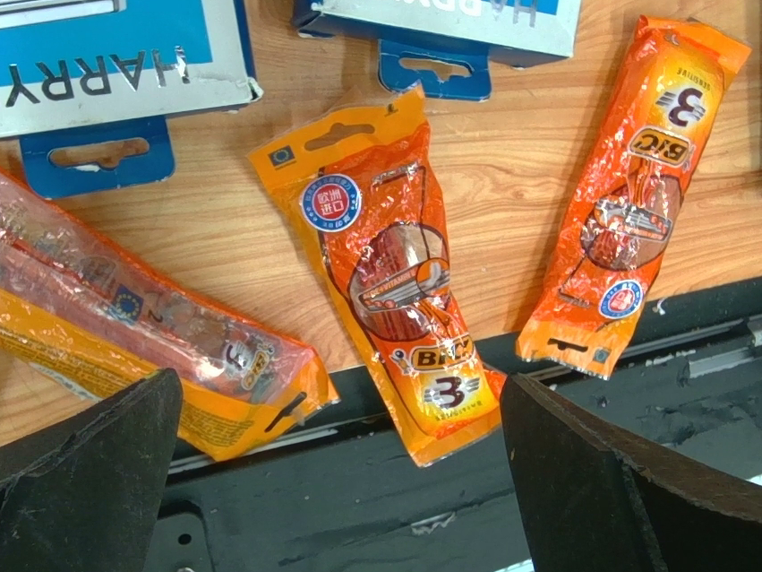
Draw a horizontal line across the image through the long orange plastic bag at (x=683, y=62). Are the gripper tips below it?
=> Yes.
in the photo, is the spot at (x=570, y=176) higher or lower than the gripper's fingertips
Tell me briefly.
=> The spot at (x=570, y=176) is higher in the photo.
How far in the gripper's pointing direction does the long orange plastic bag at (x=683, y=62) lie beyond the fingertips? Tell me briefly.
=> 7.5 inches or so.
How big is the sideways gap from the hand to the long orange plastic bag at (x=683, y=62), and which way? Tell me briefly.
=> 6.4 inches right, approximately.
